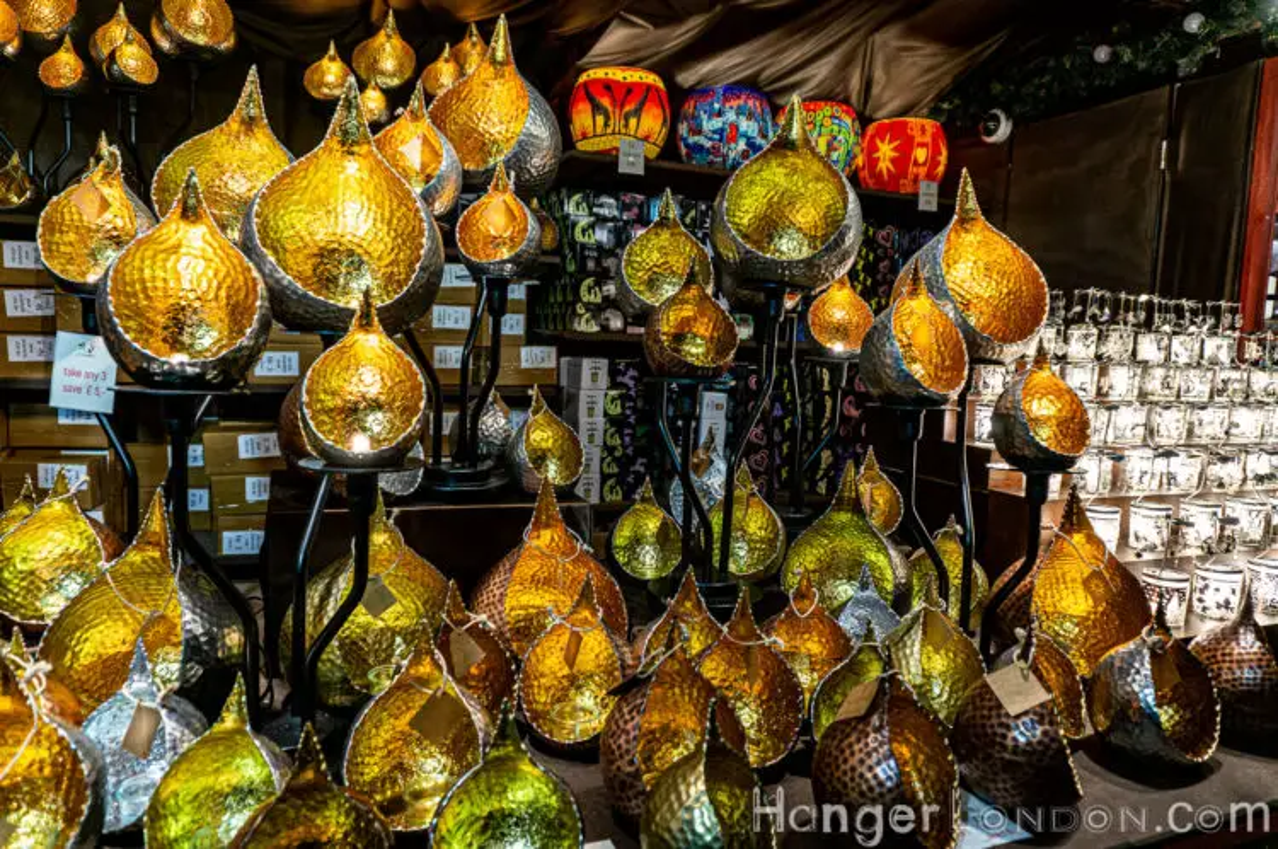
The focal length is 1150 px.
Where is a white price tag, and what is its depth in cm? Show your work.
Pixel: (82, 374)
Edges: (70, 333), (92, 411)
Size in the image = sqrt((92 - 70)**2 + (411 - 333)**2) = 81 px
Physical size ~ 11.1 cm
Depth = focal length * physical size / size in the image = 1150 * 11.1 / 81 = 157.6 cm
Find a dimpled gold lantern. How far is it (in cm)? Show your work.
Pixel: (343, 234)
Edges: (346, 80), (387, 331)
Size in the image = sqrt((387 - 346)**2 + (331 - 80)**2) = 254 px
Physical size ~ 23.9 cm
Depth = focal length * physical size / size in the image = 1150 * 23.9 / 254 = 108.2 cm
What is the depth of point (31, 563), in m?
1.169
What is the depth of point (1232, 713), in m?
1.172
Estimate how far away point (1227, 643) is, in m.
1.197
